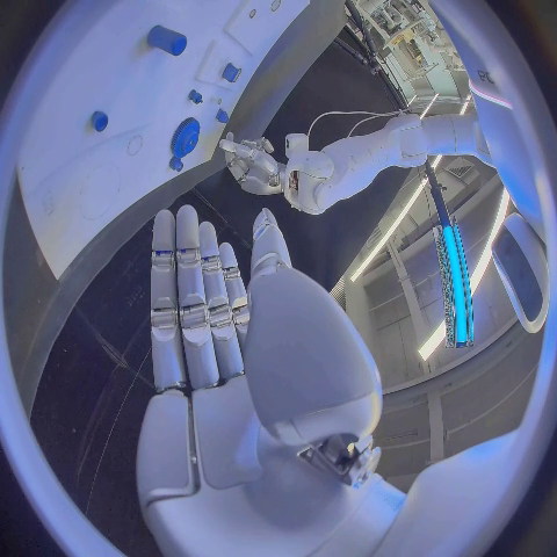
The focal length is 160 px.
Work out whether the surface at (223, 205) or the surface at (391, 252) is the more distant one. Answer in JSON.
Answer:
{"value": "surface at (391, 252)"}
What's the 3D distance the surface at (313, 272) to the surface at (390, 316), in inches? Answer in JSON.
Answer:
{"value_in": 79.2}
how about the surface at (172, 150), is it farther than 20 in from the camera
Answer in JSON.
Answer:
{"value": false}
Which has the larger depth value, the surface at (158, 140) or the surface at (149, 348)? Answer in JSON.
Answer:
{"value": "surface at (149, 348)"}
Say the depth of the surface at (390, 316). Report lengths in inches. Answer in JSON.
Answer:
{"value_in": 88.9}
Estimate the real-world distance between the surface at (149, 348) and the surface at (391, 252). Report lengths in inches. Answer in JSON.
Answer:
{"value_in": 124.2}
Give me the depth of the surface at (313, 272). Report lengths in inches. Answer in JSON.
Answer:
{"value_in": 52.7}
